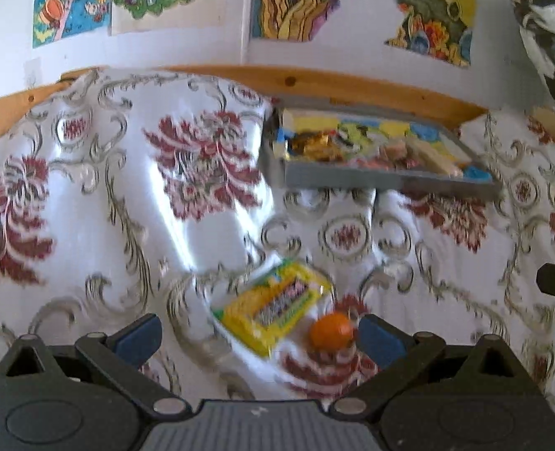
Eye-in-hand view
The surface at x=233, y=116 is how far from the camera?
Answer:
419mm
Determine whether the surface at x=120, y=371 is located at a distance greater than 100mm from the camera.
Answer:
No
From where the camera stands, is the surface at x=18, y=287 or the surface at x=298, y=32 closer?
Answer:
The surface at x=18, y=287
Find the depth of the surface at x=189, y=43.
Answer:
552mm
